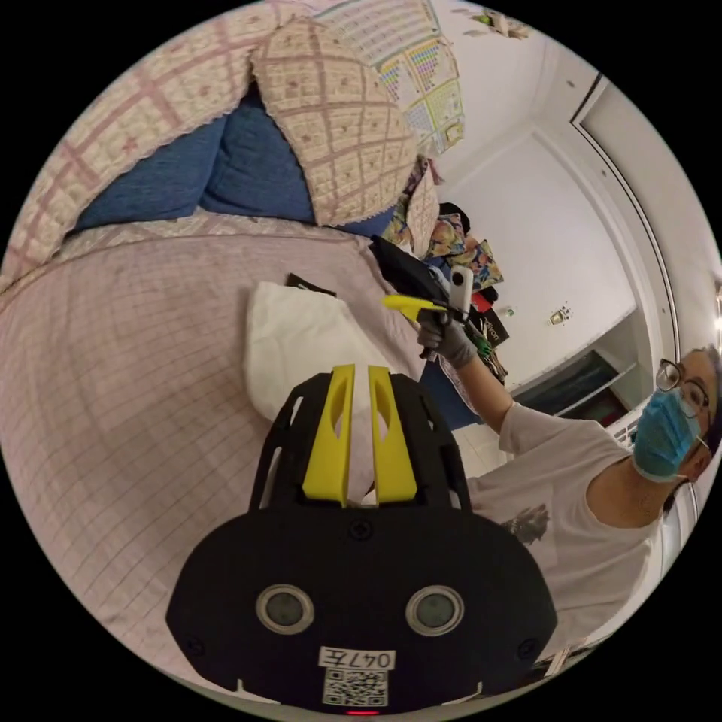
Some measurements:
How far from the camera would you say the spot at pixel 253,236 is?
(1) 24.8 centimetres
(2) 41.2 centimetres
2
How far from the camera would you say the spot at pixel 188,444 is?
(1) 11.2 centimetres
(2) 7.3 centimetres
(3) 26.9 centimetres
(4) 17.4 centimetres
4
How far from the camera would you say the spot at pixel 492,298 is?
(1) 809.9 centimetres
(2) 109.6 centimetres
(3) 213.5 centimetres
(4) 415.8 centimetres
3
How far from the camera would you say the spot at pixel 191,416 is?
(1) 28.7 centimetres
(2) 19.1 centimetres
2
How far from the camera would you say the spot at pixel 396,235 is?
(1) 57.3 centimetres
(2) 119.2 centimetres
2
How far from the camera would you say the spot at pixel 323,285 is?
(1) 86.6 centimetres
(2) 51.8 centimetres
2
